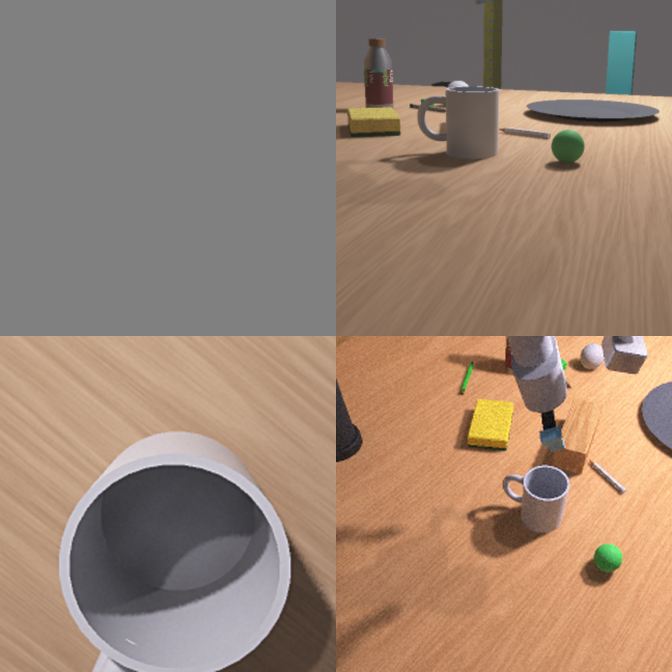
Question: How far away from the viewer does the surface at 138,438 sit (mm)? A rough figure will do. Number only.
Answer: 280

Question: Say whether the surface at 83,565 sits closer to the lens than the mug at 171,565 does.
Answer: Yep

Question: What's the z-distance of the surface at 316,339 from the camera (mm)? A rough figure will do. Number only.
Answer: 272

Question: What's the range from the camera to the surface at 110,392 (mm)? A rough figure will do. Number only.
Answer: 277

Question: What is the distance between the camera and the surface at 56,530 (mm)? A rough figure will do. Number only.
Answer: 287

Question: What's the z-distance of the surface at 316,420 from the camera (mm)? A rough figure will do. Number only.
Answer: 277

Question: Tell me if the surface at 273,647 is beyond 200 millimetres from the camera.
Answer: Yep

